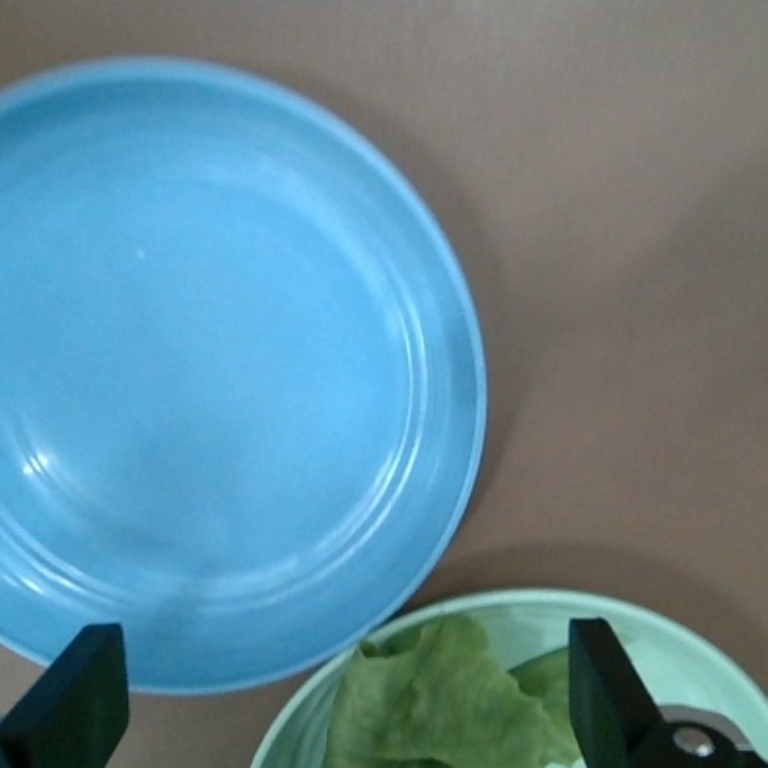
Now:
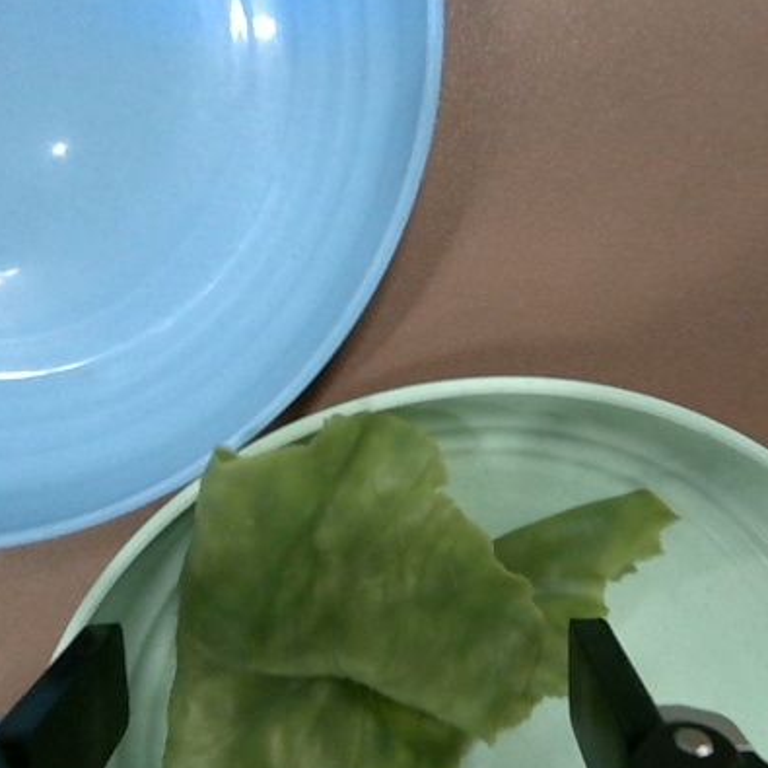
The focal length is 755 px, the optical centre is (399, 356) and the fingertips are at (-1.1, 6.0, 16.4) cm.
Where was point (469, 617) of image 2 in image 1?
[504, 722]
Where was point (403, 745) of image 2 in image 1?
out of view
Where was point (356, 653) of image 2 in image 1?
[437, 746]
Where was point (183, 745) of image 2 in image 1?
out of view
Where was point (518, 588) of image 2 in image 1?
[533, 703]
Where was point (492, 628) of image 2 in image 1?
[518, 727]
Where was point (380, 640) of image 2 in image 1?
[451, 738]
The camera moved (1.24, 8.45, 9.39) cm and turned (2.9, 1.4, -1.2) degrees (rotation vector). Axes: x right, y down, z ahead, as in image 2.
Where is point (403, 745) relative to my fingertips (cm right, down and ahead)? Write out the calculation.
Match in image 1: out of view, so can't triangulate
Depth by eye ≈ 15.5 cm
Right of the camera = (x - centre x) * depth / focal length = (403 - 399) * 15.5 / 755 = 0.1 cm
Down from the camera = (y - centre y) * depth / focal length = (745 - 356) * 15.5 / 755 = 8.0 cm
From the fingertips = (right, down, depth) - fingertips = (0.1, 8.0, 15.5) - (-1.1, 6.0, 16.4) = (1.2, 2.0, -0.9) cm
If I closed now, would that point be between the fingertips? no
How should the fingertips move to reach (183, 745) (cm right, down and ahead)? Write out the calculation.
Match in image 1: out of view, so can't triangulate
Depth by eye ≈ 14.6 cm
Right of the camera = (x - centre x) * depth / focal length = (183 - 399) * 14.6 / 755 = -4.2 cm
Down from the camera = (y - centre y) * depth / focal length = (745 - 356) * 14.6 / 755 = 7.5 cm
From the fingertips = (right, down, depth) - fingertips = (-4.2, 7.5, 14.6) - (-1.1, 6.0, 16.4) = (-3.1, 1.5, -1.8) cm
If I closed now, would that point be between the fingertips? maybe
